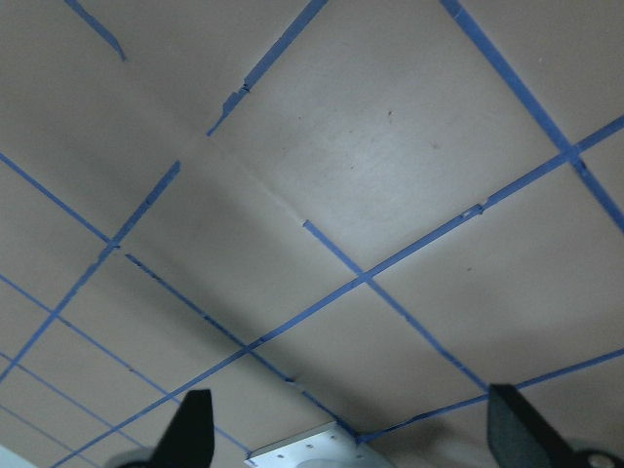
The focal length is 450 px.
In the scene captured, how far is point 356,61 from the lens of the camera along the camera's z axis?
392 millimetres

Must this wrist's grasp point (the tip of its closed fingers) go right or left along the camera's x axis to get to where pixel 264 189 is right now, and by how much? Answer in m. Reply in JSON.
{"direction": "left", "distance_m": 0.065}

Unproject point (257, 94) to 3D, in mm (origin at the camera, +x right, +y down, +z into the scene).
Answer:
(-53, -133, 431)

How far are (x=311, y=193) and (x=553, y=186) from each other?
0.232 m

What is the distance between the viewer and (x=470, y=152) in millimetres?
415

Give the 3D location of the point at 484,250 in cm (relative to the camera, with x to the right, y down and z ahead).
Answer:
(17.7, 1.7, 47.2)

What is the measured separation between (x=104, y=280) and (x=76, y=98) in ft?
0.908

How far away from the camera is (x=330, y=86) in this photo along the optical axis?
0.410 m

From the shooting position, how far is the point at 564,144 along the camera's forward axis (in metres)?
0.390

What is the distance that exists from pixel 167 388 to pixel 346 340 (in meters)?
0.376

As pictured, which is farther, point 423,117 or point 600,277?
point 600,277

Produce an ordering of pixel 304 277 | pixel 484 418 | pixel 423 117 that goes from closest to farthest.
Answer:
pixel 423 117 < pixel 304 277 < pixel 484 418

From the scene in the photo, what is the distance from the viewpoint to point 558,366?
1.773 feet

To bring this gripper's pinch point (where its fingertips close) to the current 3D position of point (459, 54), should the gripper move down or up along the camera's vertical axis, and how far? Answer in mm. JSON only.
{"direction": "up", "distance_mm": 204}

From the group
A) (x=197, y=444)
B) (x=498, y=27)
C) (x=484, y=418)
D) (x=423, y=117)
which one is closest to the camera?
(x=197, y=444)

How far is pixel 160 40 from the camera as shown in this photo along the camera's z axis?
424 mm

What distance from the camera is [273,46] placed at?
1.318 feet

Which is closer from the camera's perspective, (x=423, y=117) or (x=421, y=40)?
(x=421, y=40)

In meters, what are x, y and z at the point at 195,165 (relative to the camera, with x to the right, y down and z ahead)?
(-0.130, -0.075, 0.497)

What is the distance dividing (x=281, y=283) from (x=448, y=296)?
0.662 ft

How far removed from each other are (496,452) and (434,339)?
439mm

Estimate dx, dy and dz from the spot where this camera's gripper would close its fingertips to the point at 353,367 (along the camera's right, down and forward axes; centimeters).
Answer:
(4.3, 12.8, 47.4)

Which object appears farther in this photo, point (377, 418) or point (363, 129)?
point (377, 418)

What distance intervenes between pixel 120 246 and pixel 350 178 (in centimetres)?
33.6

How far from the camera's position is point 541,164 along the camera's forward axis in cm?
40.5

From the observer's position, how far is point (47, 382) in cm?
89.5

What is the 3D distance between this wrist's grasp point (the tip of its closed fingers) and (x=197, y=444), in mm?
55
